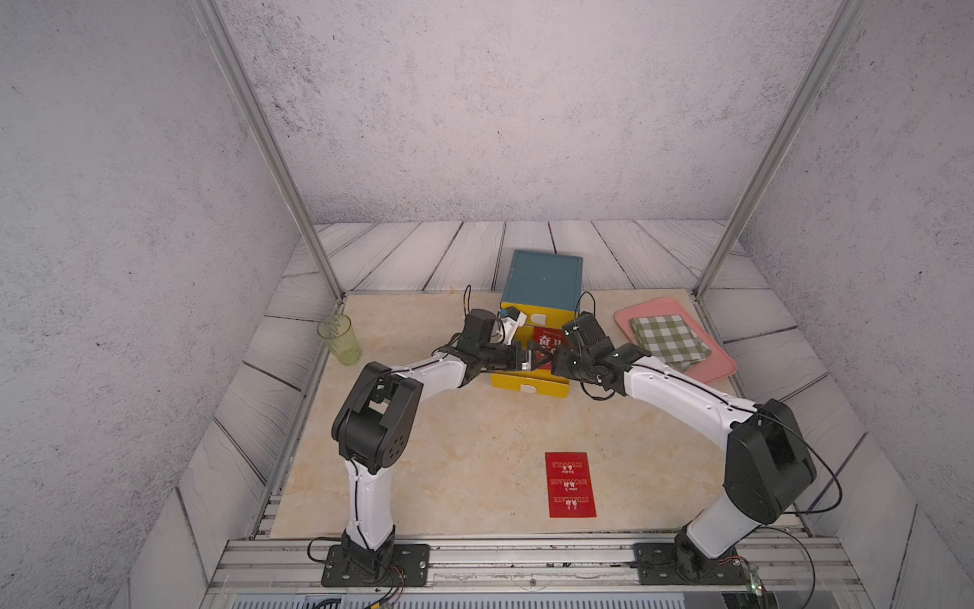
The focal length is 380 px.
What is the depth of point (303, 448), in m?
0.917
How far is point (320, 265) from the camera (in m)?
1.157
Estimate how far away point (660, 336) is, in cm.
110.3
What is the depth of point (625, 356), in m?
0.639
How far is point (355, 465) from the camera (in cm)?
53.9
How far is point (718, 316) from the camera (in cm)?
119.8
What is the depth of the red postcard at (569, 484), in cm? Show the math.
True size: about 10.3 cm
Endpoints: (546, 486), (592, 483)
Size in the image = sqrt((592 - 546)^2 + (486 - 483)^2) = 46 px
Distance from the camera = focal length * true size / size in the image = 380 * 10.3 / 46 = 85.1 cm
